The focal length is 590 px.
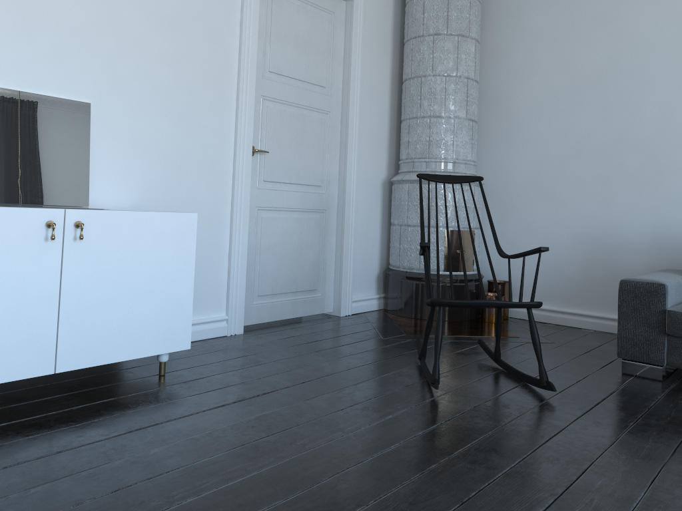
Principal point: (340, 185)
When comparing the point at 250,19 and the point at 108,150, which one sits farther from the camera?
the point at 250,19

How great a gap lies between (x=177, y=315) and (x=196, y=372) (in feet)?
1.00

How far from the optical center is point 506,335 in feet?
12.6

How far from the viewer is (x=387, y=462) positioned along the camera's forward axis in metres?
1.81

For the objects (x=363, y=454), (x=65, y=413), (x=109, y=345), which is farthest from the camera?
(x=109, y=345)

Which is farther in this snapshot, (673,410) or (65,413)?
(673,410)

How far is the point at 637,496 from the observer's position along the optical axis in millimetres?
1645

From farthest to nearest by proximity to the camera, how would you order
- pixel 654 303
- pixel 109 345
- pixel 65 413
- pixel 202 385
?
1. pixel 654 303
2. pixel 202 385
3. pixel 109 345
4. pixel 65 413

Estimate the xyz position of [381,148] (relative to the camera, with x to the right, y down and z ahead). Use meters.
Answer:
(0.33, -0.30, 4.69)

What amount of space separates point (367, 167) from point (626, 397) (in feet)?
8.14

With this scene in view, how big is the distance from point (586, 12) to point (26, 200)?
388 cm

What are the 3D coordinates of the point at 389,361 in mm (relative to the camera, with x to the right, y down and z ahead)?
(250, 911, 3034)

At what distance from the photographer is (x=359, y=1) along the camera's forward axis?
14.5ft

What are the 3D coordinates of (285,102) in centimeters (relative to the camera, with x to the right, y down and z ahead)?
(-37, -56, 394)

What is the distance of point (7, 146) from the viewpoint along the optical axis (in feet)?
8.33

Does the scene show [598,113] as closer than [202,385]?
No

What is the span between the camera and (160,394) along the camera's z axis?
2.35 m

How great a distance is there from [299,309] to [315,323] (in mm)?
162

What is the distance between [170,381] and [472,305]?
136 centimetres

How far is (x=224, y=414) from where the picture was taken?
2.16 meters

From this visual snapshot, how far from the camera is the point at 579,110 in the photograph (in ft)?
14.2

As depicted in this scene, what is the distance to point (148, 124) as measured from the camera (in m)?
3.09

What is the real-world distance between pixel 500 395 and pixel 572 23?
9.87 feet
